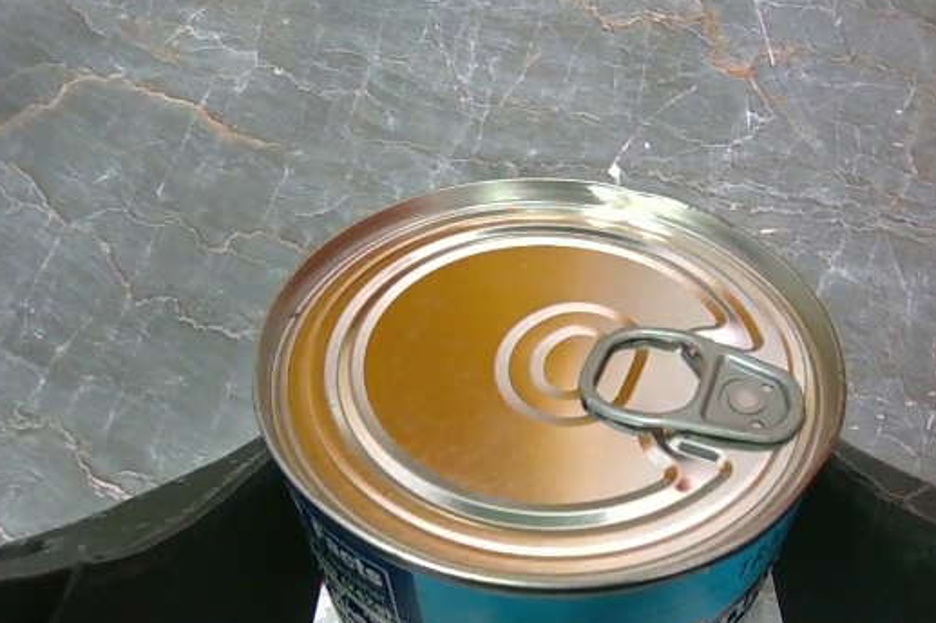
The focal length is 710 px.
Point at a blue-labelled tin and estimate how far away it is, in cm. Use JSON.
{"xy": [553, 401], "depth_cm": 10.0}
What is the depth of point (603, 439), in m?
0.096
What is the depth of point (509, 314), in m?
0.108
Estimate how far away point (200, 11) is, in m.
0.262
